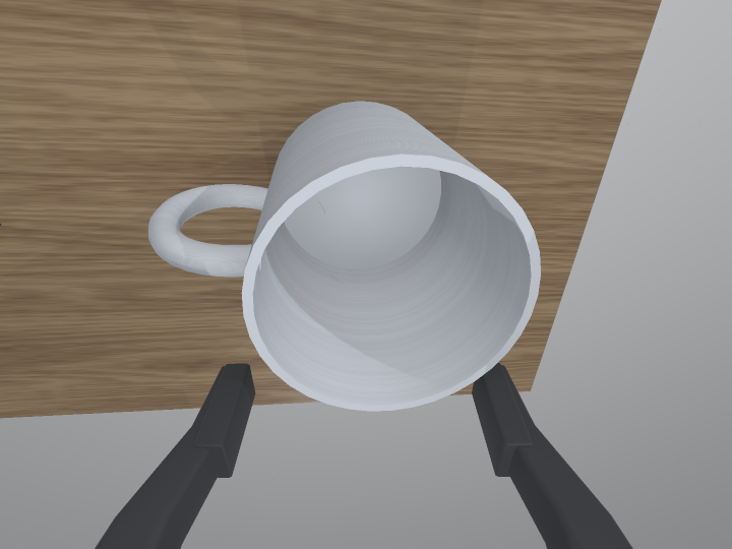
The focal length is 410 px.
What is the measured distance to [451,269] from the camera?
0.183 metres

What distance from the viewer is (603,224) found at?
132.9 centimetres

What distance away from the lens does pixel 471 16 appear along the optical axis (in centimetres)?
17.7

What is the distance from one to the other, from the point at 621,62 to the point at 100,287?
0.284m

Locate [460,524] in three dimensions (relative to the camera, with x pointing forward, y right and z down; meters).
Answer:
(2.110, 0.482, 1.279)

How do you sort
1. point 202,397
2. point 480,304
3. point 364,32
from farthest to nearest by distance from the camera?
point 202,397
point 364,32
point 480,304

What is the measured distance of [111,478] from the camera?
64.82 inches

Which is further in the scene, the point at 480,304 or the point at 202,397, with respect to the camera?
the point at 202,397

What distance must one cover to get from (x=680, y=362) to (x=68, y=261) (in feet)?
6.921

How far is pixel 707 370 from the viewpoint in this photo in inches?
68.59

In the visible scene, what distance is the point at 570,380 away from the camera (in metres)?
1.676

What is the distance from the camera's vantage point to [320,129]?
15.1 centimetres

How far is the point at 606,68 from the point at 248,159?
17.4cm

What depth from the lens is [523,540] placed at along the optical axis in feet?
7.430

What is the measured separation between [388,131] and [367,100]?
2.88 inches

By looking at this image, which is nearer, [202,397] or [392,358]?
[392,358]

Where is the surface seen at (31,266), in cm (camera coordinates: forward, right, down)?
(20.9, -17.0, -0.4)
